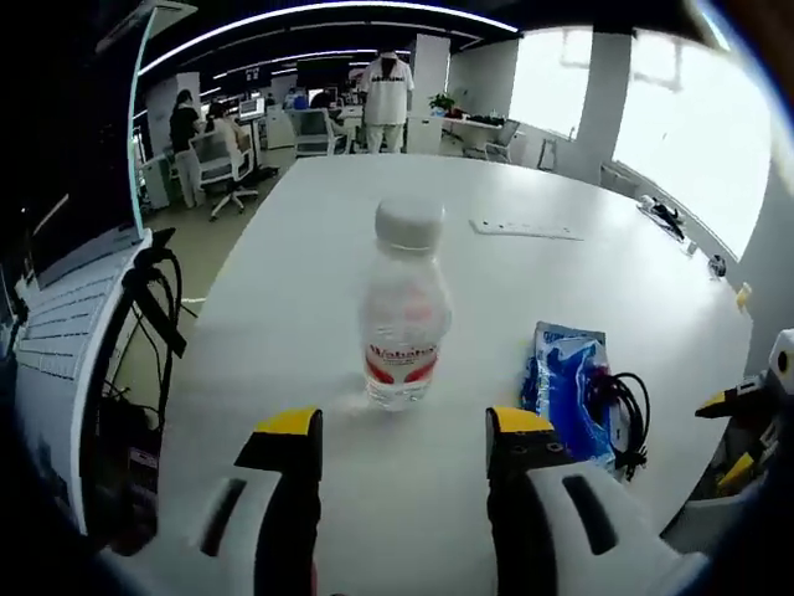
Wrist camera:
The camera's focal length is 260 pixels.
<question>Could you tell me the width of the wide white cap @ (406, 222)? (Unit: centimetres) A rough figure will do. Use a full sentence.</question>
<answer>The wide white cap @ (406, 222) is roughly 3 centimetres across.</answer>
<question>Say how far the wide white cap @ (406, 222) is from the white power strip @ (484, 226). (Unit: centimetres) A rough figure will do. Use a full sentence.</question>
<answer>From the wide white cap @ (406, 222) to the white power strip @ (484, 226) it is 42 centimetres.</answer>
